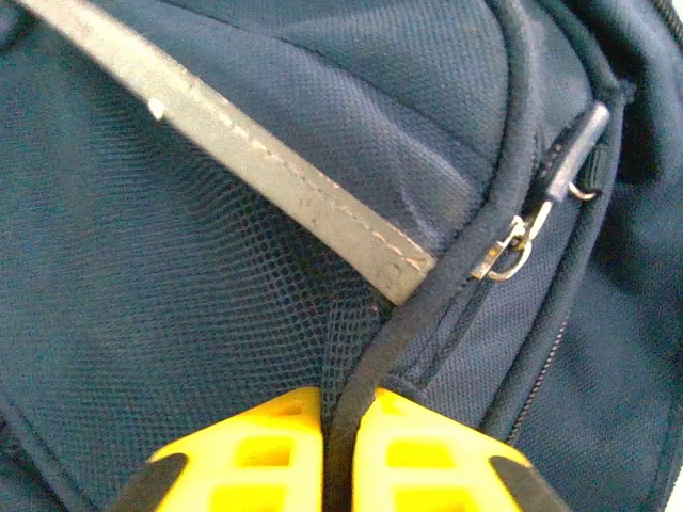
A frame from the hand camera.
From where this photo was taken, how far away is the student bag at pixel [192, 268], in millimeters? Its depth is about 104 millimeters.
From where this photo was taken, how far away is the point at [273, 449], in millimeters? Its depth is about 71 millimeters.
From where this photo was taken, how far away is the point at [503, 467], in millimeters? Its depth is about 61 millimeters.
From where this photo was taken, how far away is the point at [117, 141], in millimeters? Its depth is about 118 millimeters.
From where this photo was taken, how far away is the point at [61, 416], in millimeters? Its depth is about 112 millimeters.
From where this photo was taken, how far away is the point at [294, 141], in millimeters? Its depth is about 81 millimeters.
